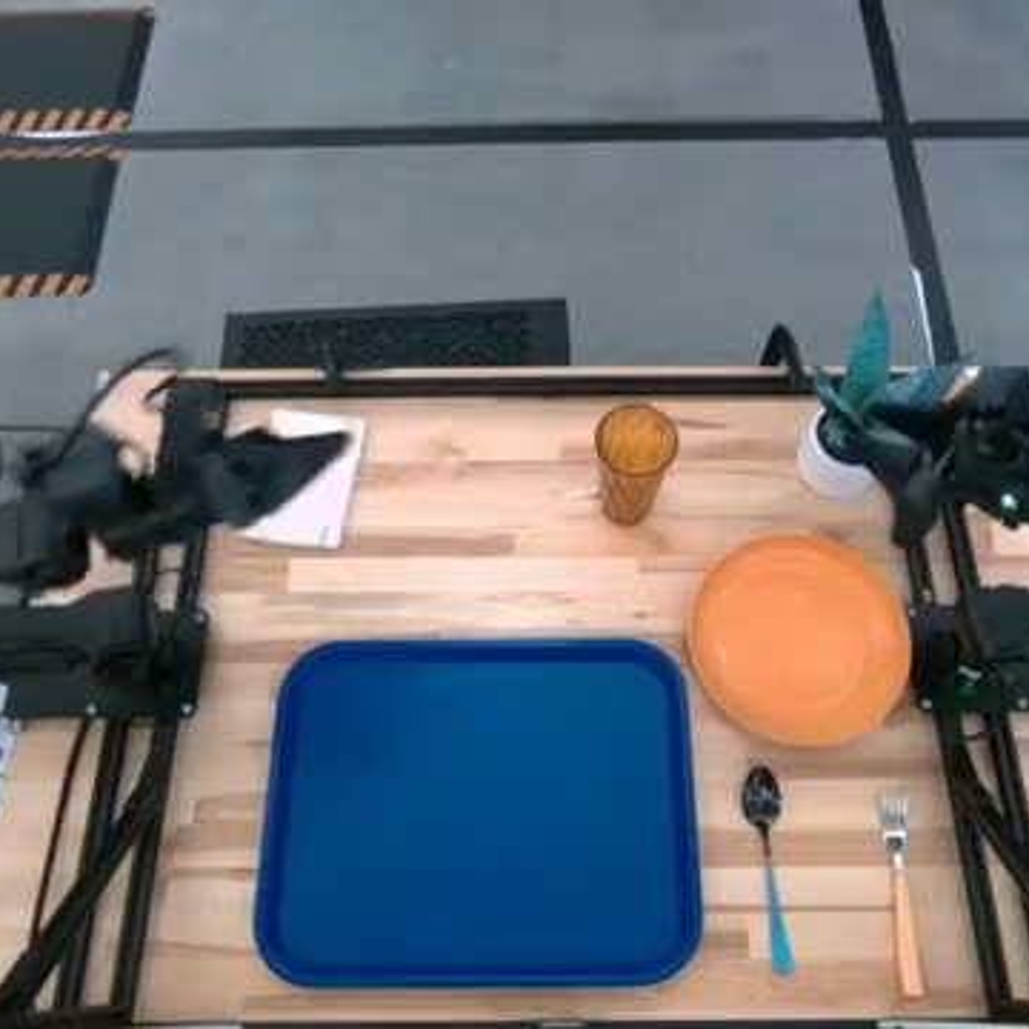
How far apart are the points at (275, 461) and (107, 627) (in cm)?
32.4
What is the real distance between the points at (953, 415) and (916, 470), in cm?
9.8
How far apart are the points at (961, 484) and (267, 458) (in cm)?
52.8
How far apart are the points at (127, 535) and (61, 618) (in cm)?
23.5
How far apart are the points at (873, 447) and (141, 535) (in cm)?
58.1
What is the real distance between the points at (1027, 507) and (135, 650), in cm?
80.5
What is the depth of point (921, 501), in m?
0.645
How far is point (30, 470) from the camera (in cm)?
64.7
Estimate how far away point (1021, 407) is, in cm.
65.1
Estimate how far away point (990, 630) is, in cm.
89.4
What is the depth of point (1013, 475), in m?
0.660
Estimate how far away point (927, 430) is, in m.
0.750
